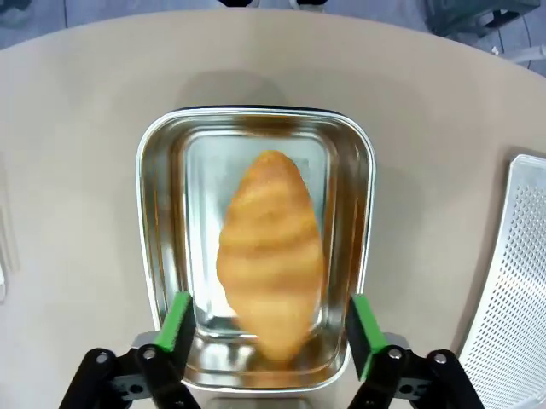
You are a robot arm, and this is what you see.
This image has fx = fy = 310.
### Find the true width of the croissant.
a: 0.093 meters
b: 0.066 meters
b

### Length of the straight line joining the croissant at pixel (271,250) and the steel tray at pixel (163,256)?
a: 0.032 meters
b: 0.021 meters
c: 0.071 meters
d: 0.047 meters
c

### Find the distance between the croissant and the camera.
a: 0.565 meters
b: 0.314 meters
c: 1.016 meters
d: 0.174 meters
d

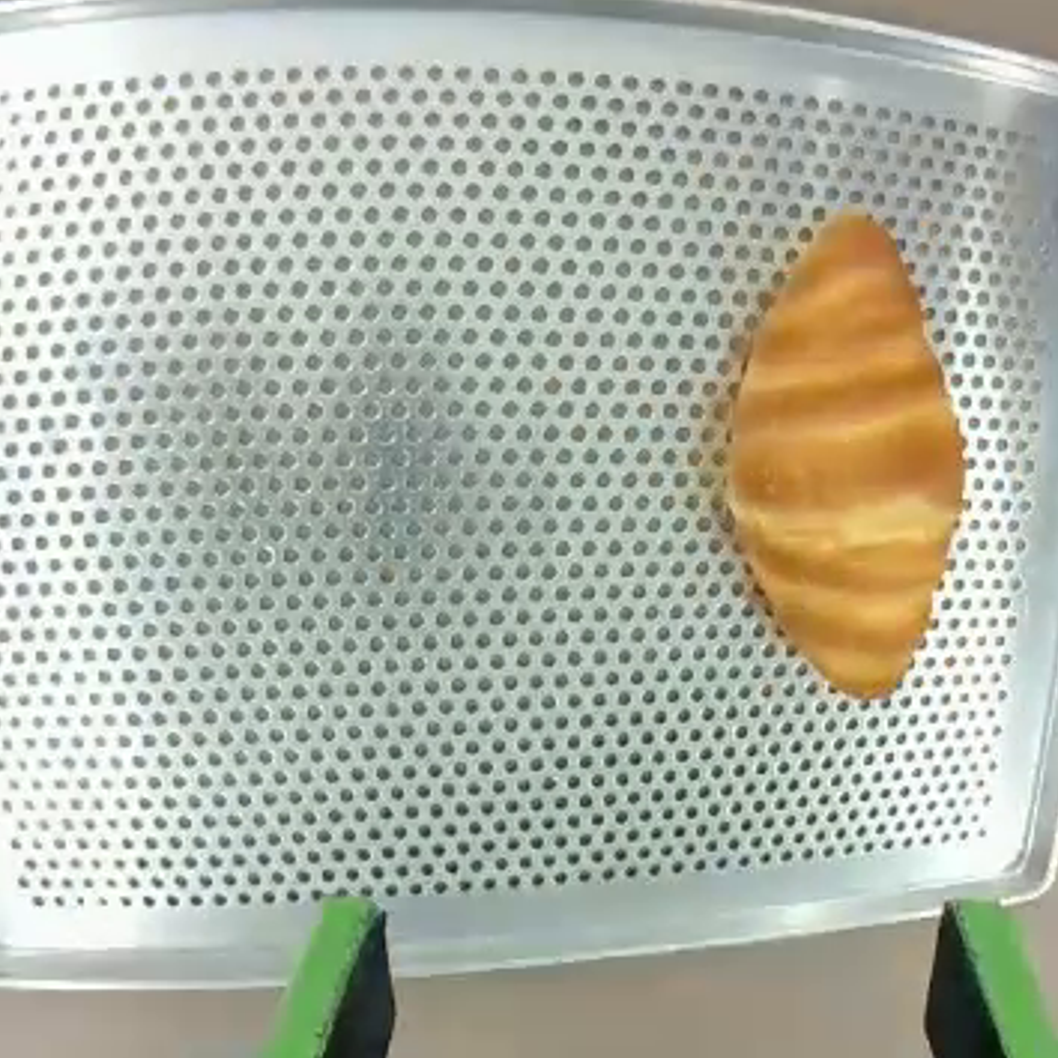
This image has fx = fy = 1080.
### Find the true width of the bread.
a: 0.101 meters
b: 0.069 meters
b

### Find the distance between the bread and the camera.
a: 0.789 meters
b: 0.293 meters
c: 0.480 meters
b

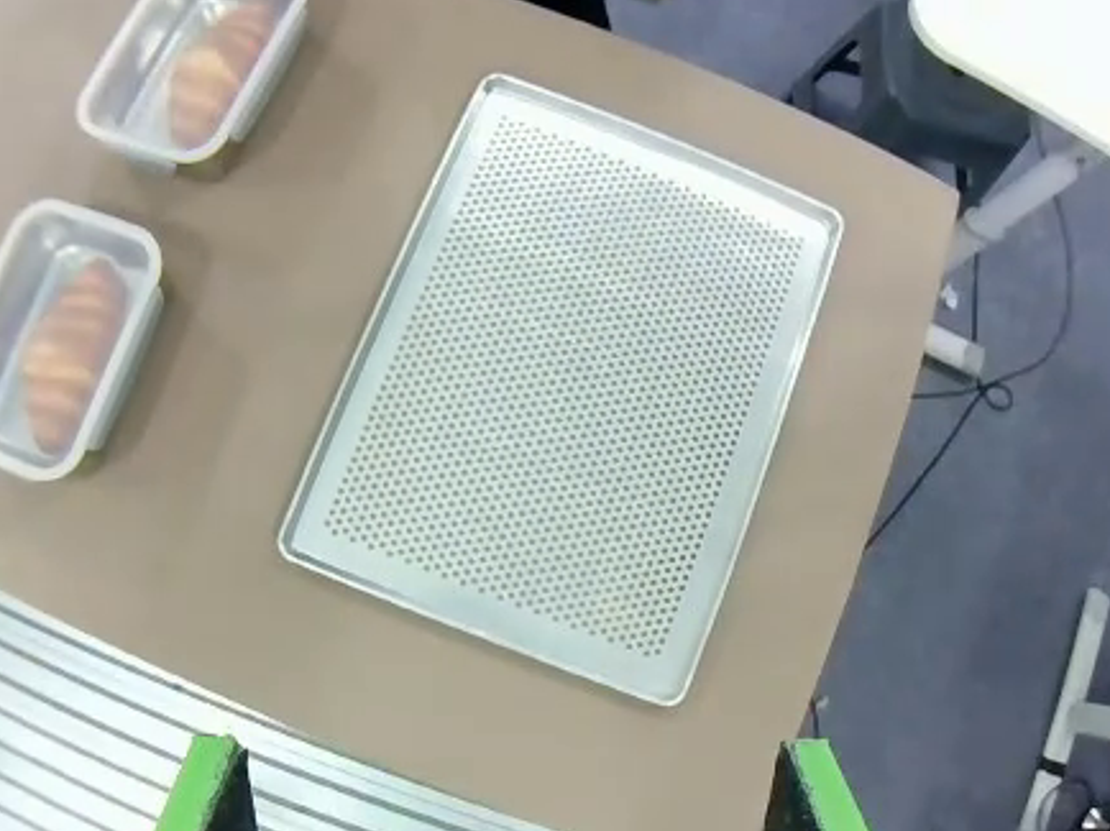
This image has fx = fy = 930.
### Find the true width of the tray.
a: 0.518 meters
b: 0.185 meters
c: 0.868 meters
d: 0.310 meters
d

### Find the distance between the tray and the camera.
a: 0.669 meters
b: 1.272 meters
a

